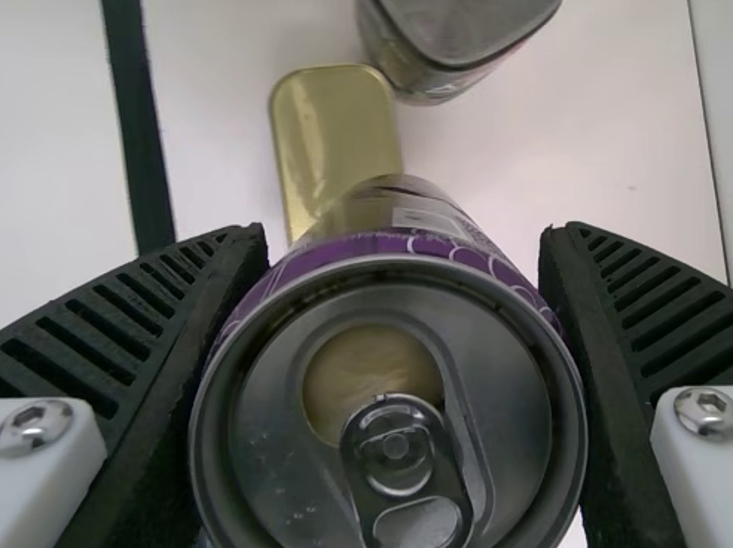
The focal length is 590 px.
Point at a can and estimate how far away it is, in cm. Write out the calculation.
Pixel: (457, 456)
Edge pixels: (208, 367), (574, 367)
Size in the image = 574 − 208 = 366 px
True size ≈ 5.0 cm
Depth = focal length × true size ÷ size in the image = 590 × 5.0 ÷ 366 = 8.1 cm
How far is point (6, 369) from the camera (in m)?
0.073
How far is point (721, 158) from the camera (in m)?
0.340
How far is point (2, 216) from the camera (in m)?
0.280
